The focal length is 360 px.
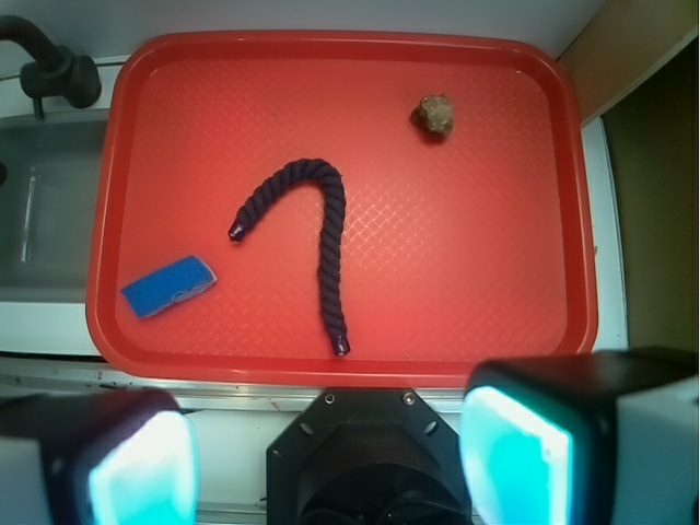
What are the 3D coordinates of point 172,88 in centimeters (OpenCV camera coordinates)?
(-14.7, -16.4, 32.0)

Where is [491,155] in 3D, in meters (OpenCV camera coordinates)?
(0.142, -0.100, 0.316)

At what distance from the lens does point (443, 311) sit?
302mm

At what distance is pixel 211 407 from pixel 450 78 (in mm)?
358

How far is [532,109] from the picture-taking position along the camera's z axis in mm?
321

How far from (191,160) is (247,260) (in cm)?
10.3

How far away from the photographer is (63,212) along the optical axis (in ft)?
1.052

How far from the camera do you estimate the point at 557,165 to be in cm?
31.7

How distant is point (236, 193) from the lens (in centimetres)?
30.9

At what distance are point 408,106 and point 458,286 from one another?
16.5 cm

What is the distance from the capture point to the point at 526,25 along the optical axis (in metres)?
0.306

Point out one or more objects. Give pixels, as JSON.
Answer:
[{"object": "black octagonal mount", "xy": [361, 461]}]

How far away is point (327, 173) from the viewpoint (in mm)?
304

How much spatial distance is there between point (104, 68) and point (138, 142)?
0.095m

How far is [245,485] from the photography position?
0.947ft
